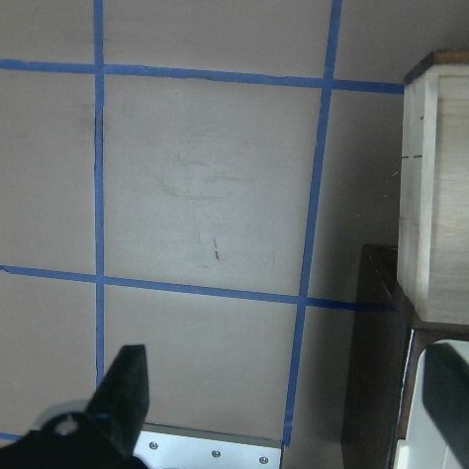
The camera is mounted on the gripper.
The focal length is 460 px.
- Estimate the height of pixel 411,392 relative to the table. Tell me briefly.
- Pixel 411,392 is 21.7 centimeters above the table.
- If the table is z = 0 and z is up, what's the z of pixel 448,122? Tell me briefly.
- Measured up from the table, pixel 448,122 is at 11.3 centimeters.
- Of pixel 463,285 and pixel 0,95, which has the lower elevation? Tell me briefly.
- The one that's lower is pixel 0,95.
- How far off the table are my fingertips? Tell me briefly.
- The fingertips are 35.1 centimeters off the table.
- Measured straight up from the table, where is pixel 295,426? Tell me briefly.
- Measured up from the table, pixel 295,426 is at 0.0 centimeters.
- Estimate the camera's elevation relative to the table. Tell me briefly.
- The lens's height over the table is 49.6 centimeters.
